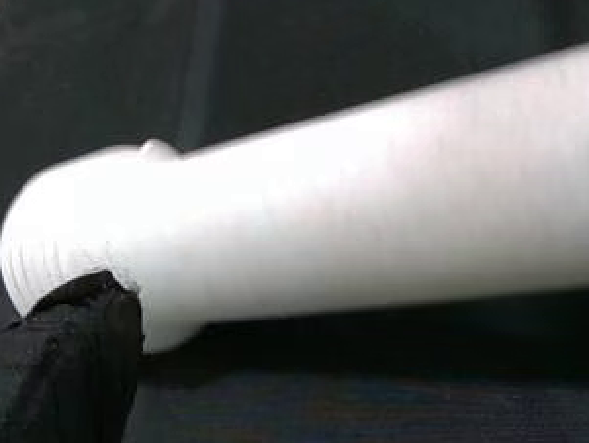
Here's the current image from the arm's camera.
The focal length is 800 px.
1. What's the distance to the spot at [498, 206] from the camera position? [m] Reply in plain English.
I'd say 0.115 m.
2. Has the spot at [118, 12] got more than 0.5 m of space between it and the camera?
No.
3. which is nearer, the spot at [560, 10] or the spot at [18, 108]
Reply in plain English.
The spot at [560, 10], by the look of it.
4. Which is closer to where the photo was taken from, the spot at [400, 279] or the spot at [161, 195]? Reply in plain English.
The spot at [400, 279] is closer to the camera.
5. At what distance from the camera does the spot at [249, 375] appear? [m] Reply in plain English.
0.186 m from the camera.
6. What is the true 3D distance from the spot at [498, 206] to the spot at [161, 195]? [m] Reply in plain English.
Around 0.074 m.
